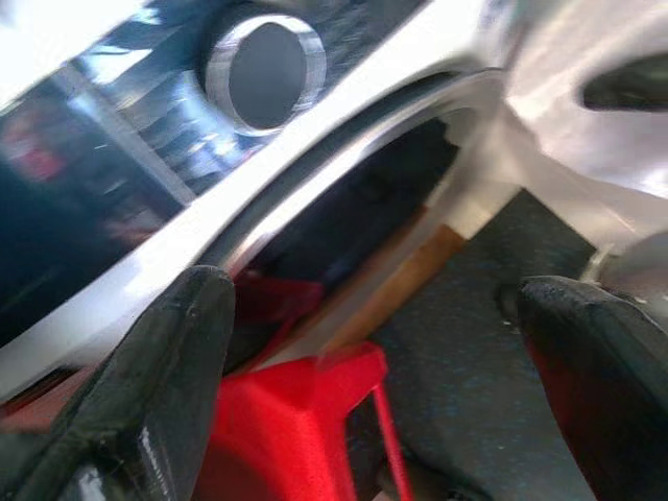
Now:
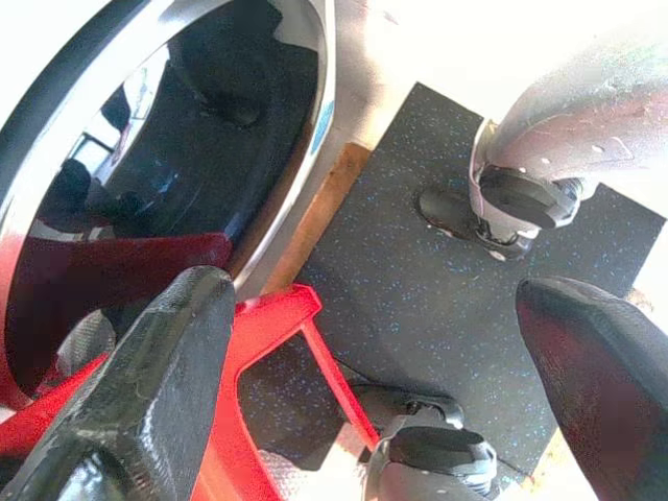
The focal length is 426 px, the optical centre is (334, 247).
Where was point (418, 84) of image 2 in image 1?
[524, 189]
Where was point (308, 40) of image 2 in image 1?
[455, 141]
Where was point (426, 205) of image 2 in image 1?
[508, 302]
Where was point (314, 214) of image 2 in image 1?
[396, 281]
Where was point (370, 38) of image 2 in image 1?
[488, 139]
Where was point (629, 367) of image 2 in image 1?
on the gripper
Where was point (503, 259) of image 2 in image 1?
hidden
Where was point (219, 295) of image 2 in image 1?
on the gripper
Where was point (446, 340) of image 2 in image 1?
[499, 439]
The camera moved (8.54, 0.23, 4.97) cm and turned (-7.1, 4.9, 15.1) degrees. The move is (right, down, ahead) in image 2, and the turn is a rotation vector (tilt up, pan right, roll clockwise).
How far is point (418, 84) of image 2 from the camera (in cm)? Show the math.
Match in image 1: (524, 189)
Lens distortion: small
Corrected for the turn = (524, 189) rotated by (7.1, -4.9, -15.1) degrees = (459, 94)
Parallax in x = 459 - 418 = 41 px
Pixels from centre = 459 - 334 = 125 px
Depth = (focal length × move right - pixels from centre × move ahead) / parallax = (426 × 8.54 - 125 × 4.97) / 41 = (3638.04 - 621.25) / 41 = 3016.79 / 41 = 73.6 cm
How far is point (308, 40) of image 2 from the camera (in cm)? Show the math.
Match in image 1: (455, 141)
Lens distortion: small
Corrected for the turn = (455, 141) rotated by (7.1, -4.9, -15.1) degrees = (382, 62)
Parallax in x = 382 - 308 = 74 px
Pixels from centre = 382 - 334 = 48 px
Depth = (focal length × move right - pixels from centre × move ahead) / parallax = (426 × 8.54 - 48 × 4.97) / 74 = (3638.04 - 238.56) / 74 = 3399.48 / 74 = 45.9 cm
